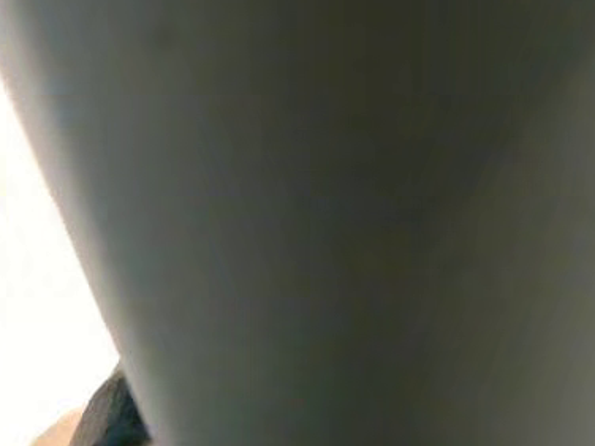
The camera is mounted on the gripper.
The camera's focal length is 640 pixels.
* **camera range to the thick white table leg @ column 405, row 157 (m):** 0.045
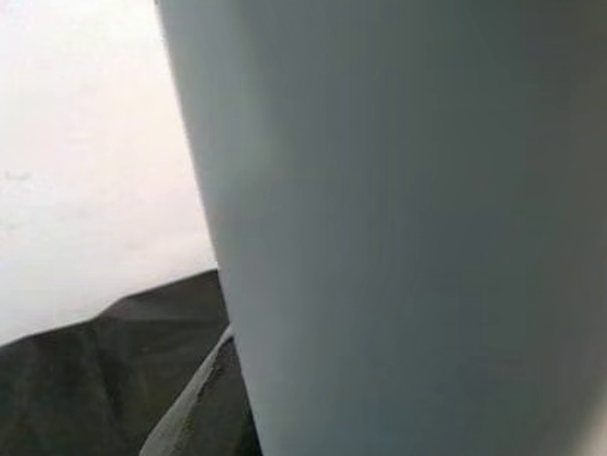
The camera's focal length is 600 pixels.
* **camera range to the point at column 69, row 139 (m):** 0.508
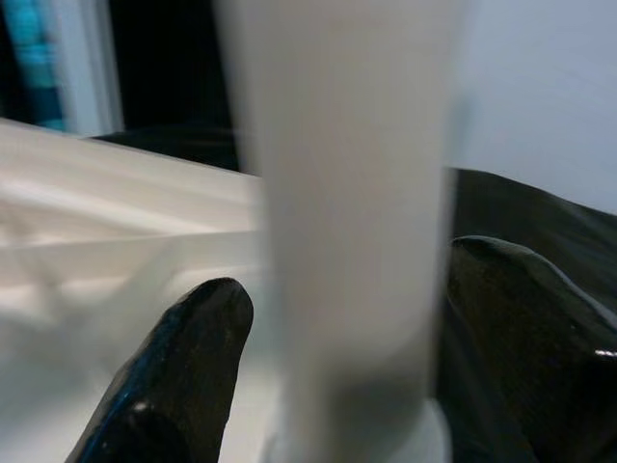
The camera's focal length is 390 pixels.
* **camera range to the point at column 186, row 331 (m):** 0.071
